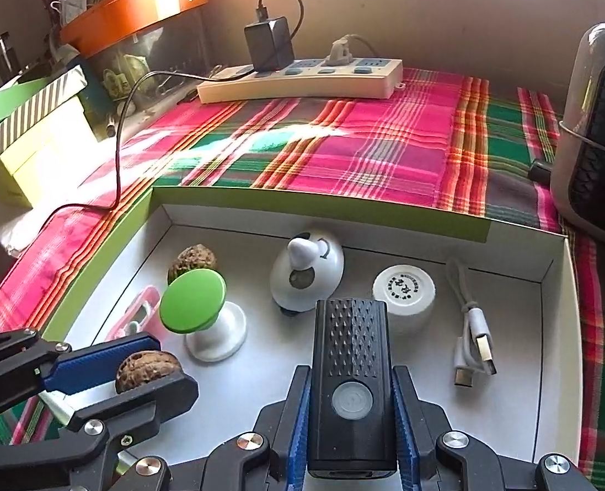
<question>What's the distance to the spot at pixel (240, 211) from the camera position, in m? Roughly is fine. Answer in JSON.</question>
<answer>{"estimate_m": 0.19}</answer>
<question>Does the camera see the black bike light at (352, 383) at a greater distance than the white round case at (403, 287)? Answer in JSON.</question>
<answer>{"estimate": false}</answer>
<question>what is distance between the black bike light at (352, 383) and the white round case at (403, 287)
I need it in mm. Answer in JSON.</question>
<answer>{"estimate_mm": 51}</answer>
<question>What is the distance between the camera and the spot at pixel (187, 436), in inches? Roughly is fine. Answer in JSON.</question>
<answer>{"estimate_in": 5}</answer>
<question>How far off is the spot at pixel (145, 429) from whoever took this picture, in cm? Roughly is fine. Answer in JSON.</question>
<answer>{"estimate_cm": 10}</answer>
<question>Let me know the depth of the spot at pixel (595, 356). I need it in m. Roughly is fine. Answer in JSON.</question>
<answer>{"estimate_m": 0.11}</answer>
